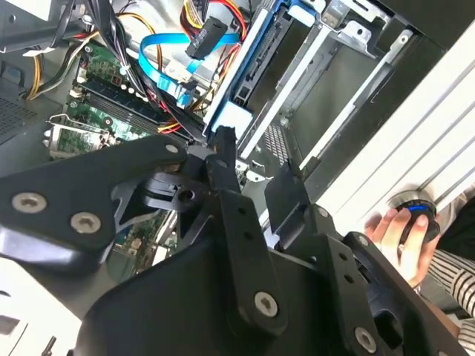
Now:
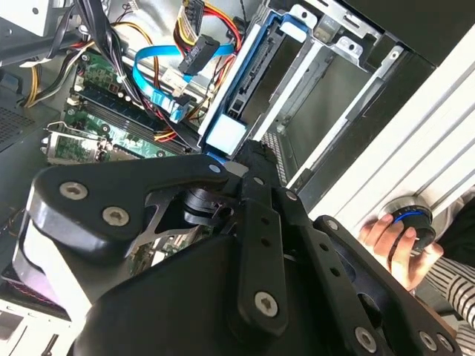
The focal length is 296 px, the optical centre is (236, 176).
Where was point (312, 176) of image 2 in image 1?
[318, 164]
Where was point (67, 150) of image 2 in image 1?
[69, 144]
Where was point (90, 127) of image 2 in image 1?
[93, 121]
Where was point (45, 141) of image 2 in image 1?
[48, 134]
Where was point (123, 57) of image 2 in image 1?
[127, 48]
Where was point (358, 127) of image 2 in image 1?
[366, 114]
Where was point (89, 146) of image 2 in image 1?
[91, 139]
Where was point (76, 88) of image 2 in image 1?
[79, 80]
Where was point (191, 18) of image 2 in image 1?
[197, 4]
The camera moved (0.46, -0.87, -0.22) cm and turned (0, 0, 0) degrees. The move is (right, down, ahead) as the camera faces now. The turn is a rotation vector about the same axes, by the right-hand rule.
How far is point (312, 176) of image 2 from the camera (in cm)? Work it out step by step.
In image 1: (318, 164)
Lens distortion: small
With the camera's turn undone = (318, 164) rotated by (0, 0, 0) degrees = (318, 164)
Parallax in y = 164 - 176 = -12 px
Pixels from centre = 164 - 176 = -12 px
Depth = (focal length × move down - pixels from centre × move ahead) / parallax = (296 × (-0.87) - (-12) × (-0.22)) / (-12) = (-257.52 - 2.64) / (-12) = -260.16 / (-12) = 21.7 cm
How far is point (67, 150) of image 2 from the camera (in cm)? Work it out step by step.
In image 1: (69, 144)
Lens distortion: small
With the camera's turn undone = (69, 144) rotated by (0, 0, 0) degrees = (69, 144)
Parallax in y = 144 - 150 = -6 px, too small to triangulate
Depth by eye ≈ 38.6 cm
